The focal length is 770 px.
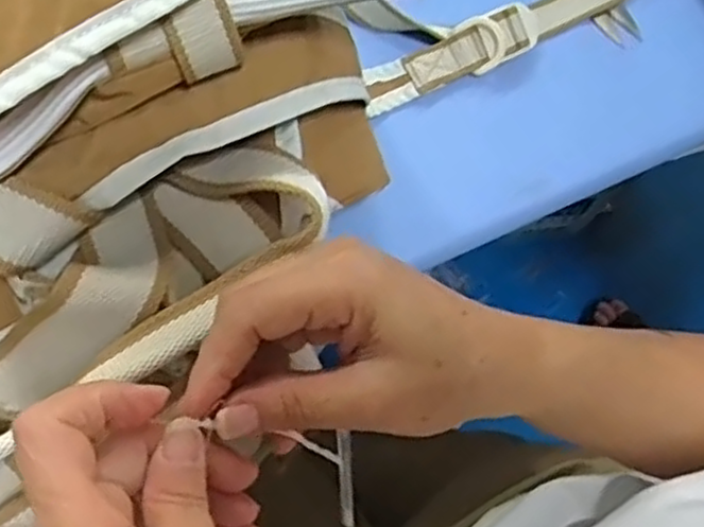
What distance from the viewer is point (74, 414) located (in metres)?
0.23

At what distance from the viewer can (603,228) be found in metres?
1.29

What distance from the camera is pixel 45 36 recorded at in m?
0.26

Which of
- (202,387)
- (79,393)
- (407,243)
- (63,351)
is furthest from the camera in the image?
(407,243)

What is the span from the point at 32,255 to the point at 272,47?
0.14 metres

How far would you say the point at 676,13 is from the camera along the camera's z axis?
21.27 inches

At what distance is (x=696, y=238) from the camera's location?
124.8cm

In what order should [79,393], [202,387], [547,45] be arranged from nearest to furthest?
[79,393] → [202,387] → [547,45]

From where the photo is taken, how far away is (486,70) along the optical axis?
50.3 centimetres

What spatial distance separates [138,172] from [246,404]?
114 millimetres

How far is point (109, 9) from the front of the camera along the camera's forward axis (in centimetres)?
26.5

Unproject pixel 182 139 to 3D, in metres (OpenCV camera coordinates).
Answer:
(-0.070, -0.051, 0.314)

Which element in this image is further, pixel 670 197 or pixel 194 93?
pixel 670 197

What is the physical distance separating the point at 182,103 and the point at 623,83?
315mm

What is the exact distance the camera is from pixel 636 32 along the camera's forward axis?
530 millimetres

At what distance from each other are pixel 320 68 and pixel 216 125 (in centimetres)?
7.3

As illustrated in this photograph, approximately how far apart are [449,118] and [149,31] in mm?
247

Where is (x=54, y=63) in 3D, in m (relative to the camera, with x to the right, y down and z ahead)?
(-0.104, -0.070, 0.262)

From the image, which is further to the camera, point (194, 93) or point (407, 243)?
point (407, 243)

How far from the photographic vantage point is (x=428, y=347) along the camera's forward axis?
259mm

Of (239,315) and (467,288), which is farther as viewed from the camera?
(467,288)

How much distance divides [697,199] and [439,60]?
81.2 centimetres

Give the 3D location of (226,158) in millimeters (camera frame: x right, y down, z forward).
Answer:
(-57, -47, 345)
